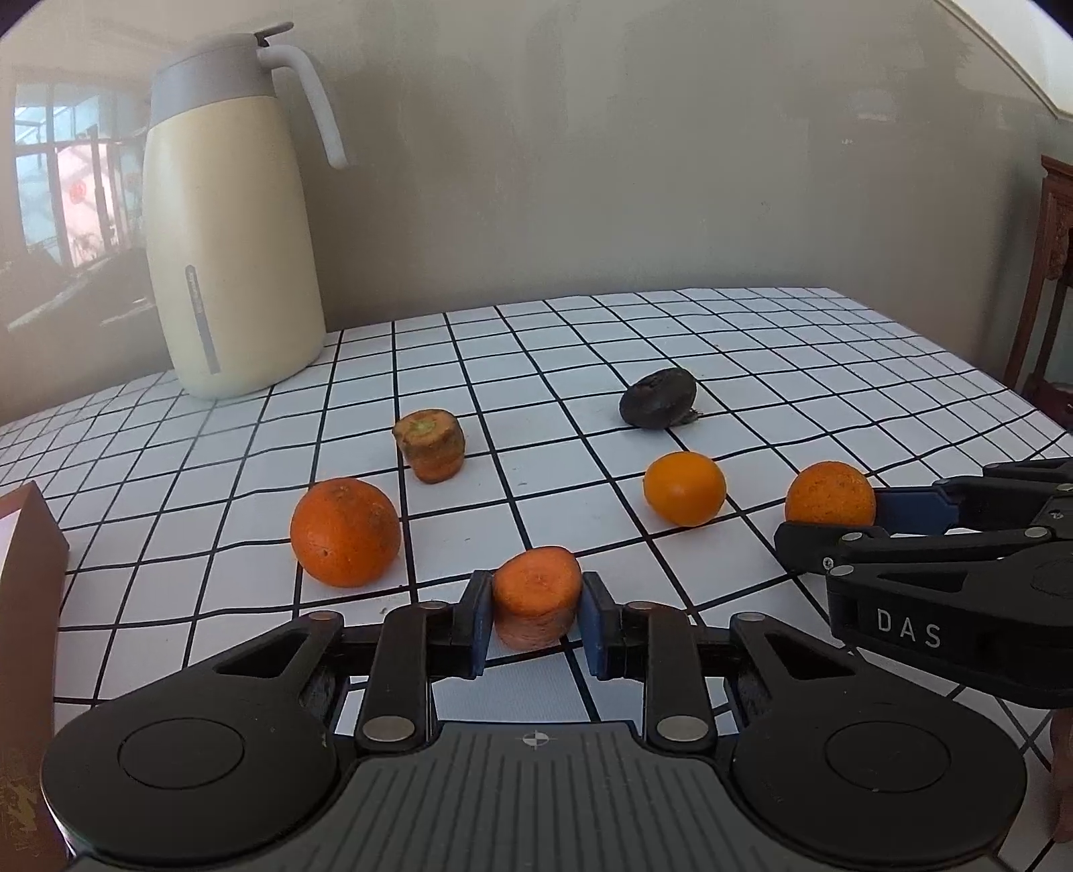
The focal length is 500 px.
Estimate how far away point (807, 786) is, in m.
0.045
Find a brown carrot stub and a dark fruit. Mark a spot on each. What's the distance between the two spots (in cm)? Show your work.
Brown carrot stub: at (430, 445), depth ≈ 22.2 cm
Dark fruit: at (658, 398), depth ≈ 25.1 cm
Difference in the image plane ≈ 11.3 cm
Depth difference = 25.1 − 22.2 = 2.9 cm
Total distance = √(difference in the image plane² + depth difference²) = √(11.3² + 2.9²) = 11.7 cm
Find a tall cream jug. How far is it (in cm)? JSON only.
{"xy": [229, 222], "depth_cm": 25.6}
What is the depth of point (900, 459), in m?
0.234
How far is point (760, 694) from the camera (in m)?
0.069
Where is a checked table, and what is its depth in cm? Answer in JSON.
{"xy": [772, 349], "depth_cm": 35.7}
